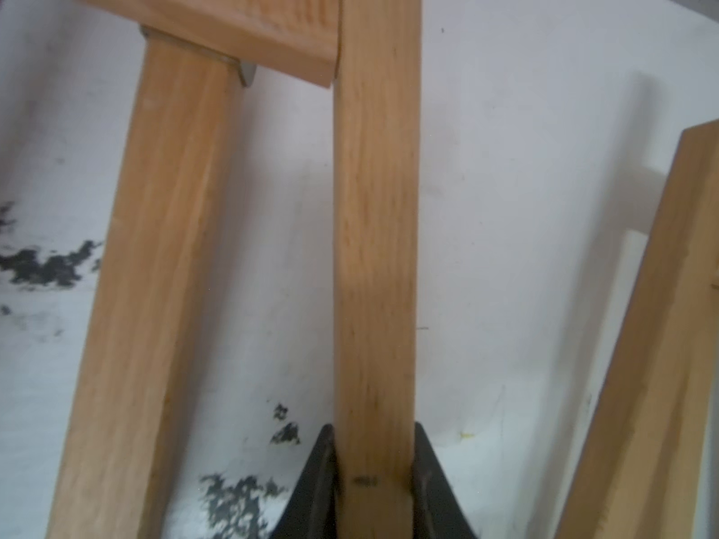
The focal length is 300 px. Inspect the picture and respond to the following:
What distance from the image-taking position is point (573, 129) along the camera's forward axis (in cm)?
13.1

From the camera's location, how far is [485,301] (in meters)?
0.119

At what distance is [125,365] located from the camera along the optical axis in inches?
2.85

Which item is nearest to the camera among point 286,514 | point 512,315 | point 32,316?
point 286,514

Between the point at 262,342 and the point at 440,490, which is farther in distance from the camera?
the point at 262,342

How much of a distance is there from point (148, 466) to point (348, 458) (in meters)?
0.048

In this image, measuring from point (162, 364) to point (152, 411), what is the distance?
11 mm

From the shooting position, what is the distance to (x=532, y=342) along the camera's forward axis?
0.124m

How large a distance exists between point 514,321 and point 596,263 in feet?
0.167

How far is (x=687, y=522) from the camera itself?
12.4cm

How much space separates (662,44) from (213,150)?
21.8cm

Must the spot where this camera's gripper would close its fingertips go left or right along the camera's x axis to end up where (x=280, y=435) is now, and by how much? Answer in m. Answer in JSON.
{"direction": "left", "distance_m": 0.030}

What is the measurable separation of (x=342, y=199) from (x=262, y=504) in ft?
0.305

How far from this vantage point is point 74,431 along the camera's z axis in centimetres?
7.1

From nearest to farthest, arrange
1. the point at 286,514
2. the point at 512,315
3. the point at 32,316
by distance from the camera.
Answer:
the point at 286,514, the point at 32,316, the point at 512,315

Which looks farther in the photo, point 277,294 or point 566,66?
point 566,66

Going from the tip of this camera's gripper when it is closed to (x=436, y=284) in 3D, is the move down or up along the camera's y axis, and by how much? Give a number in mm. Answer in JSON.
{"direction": "up", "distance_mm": 45}

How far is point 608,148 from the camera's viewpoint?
13.6 cm

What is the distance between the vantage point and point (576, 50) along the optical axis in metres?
0.132

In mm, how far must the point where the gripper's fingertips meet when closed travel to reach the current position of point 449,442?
37

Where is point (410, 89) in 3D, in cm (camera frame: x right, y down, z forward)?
(1.2, -4.0, 7.0)

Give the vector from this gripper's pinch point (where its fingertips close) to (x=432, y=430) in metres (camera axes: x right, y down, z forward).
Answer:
(0.023, 0.006, 0.017)

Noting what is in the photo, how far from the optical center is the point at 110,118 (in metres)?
0.088

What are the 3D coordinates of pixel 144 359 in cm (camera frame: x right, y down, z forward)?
(-5.0, 2.0, 7.3)

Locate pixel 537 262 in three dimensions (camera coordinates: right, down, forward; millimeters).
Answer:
(76, -3, 125)

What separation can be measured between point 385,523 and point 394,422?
23 mm

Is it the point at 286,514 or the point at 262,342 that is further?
the point at 262,342
